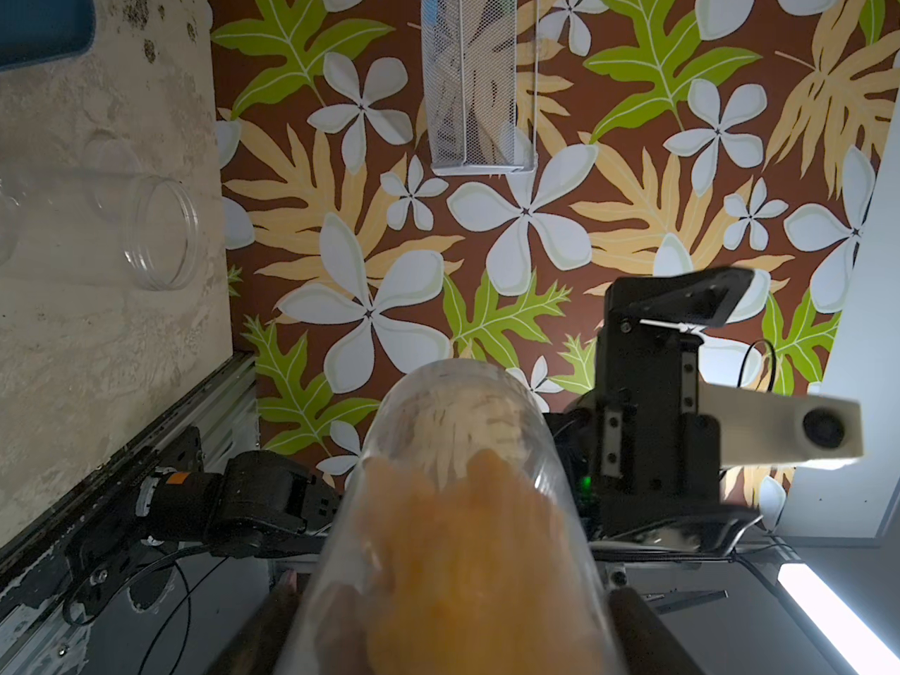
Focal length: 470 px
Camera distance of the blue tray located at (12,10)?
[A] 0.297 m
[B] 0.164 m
A
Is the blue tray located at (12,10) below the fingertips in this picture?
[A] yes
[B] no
B
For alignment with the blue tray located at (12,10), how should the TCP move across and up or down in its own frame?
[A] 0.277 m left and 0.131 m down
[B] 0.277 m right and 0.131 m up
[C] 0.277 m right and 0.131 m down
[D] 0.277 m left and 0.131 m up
D
